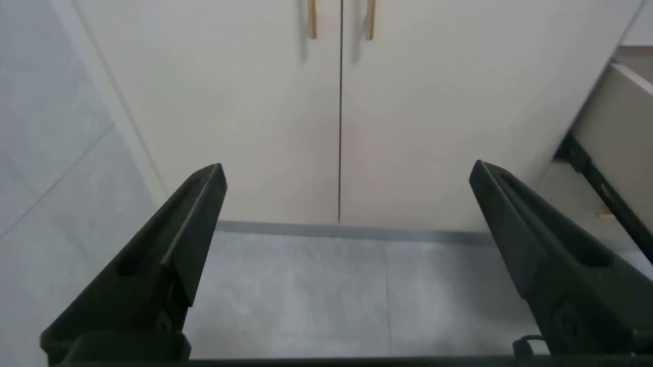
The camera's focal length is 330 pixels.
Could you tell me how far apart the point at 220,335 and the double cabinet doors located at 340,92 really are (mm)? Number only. 596
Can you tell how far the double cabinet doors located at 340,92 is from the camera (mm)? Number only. 561
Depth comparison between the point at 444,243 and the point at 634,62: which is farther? point at 444,243
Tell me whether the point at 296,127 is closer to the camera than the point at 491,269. Yep
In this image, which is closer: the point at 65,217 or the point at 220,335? point at 65,217
